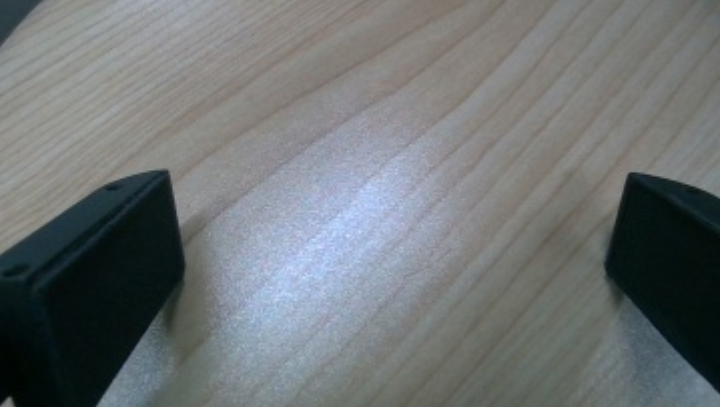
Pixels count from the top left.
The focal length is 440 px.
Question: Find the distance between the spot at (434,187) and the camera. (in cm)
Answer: about 10.4 cm

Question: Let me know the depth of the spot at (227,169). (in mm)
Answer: about 105 mm

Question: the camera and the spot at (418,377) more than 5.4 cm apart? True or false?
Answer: true

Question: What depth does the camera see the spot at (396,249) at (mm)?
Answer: about 98 mm

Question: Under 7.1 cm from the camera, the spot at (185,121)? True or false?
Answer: false

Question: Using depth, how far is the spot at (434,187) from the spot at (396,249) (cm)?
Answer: about 1.8 cm

